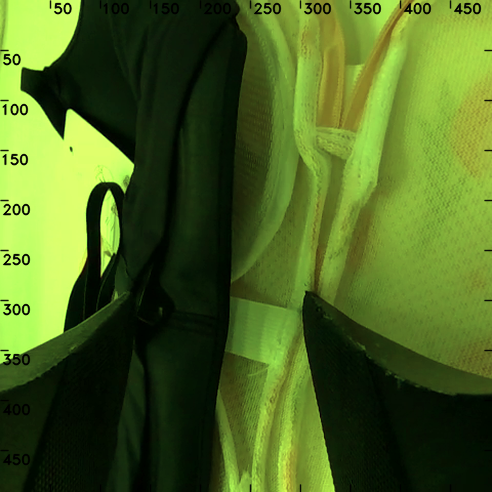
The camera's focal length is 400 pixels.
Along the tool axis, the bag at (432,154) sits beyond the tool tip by 19 mm.
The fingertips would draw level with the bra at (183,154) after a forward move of 34 mm.
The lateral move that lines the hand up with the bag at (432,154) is 65 mm to the right.
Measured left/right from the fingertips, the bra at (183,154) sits 12 mm to the left.
